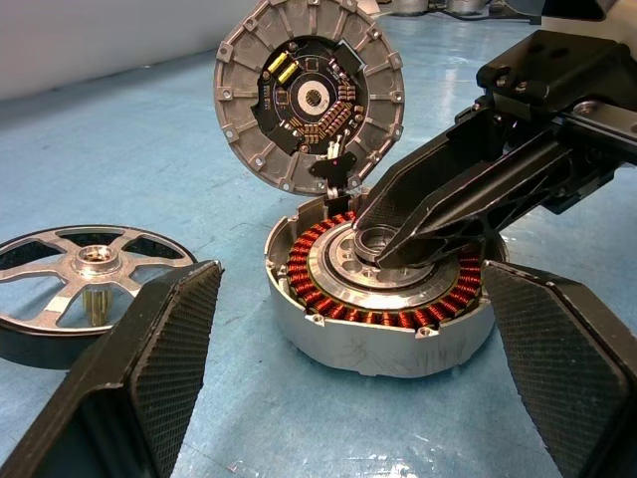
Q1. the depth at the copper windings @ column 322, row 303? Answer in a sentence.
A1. The estimated depth of the copper windings @ column 322, row 303 from the camera is 0.140 meters.

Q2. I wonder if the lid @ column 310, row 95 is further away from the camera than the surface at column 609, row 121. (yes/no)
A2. Yes.

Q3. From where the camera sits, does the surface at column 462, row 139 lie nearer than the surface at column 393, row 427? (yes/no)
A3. No.

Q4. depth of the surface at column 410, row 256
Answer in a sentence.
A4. The z-distance from the camera to the surface at column 410, row 256 is 0.142 meters.

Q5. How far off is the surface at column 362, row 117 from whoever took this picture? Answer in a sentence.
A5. The surface at column 362, row 117 sits 0.192 meters from the camera.

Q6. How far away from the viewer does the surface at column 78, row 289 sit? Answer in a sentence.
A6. The surface at column 78, row 289 sits 0.145 meters from the camera.

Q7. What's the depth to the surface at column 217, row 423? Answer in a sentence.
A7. Along the camera's viewing axis, the surface at column 217, row 423 is 0.131 meters out.

